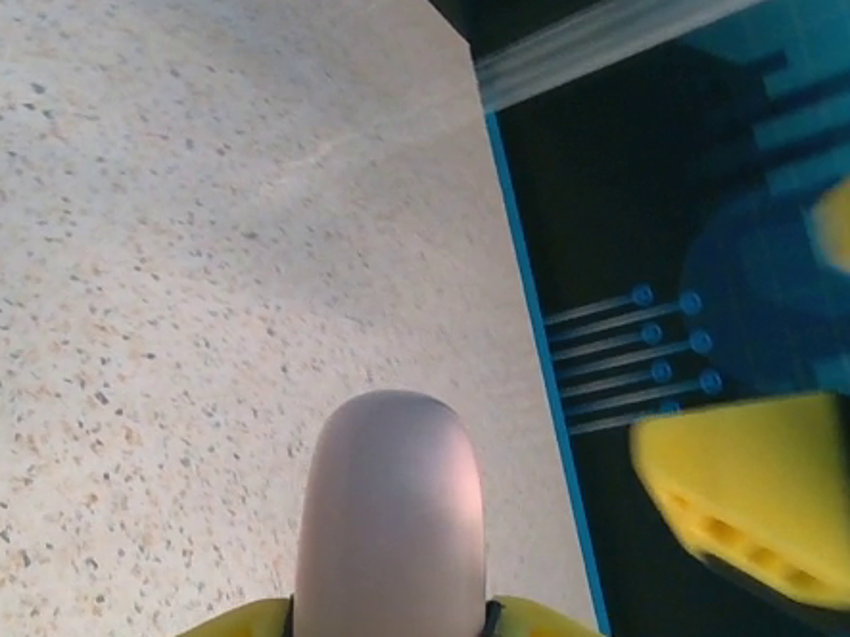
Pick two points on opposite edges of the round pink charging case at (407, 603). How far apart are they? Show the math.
Real size ≈ 1.9 cm
Opposite edges: (294, 598), (483, 607)
Size in the image = √((483 - 294)² + (607 - 598)²) = 189 px
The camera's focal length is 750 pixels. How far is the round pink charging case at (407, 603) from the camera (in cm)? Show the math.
Distance = focal length · real size / size in the image = 750 · 1.9 / 189 = 7.5 cm
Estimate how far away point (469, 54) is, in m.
0.716
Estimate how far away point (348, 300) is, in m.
0.394
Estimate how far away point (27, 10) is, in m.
0.251
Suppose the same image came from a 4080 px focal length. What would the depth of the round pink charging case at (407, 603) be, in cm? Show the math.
Distance = focal length · real size / size in the image = 4080 · 1.9 / 189 = 41.0 cm
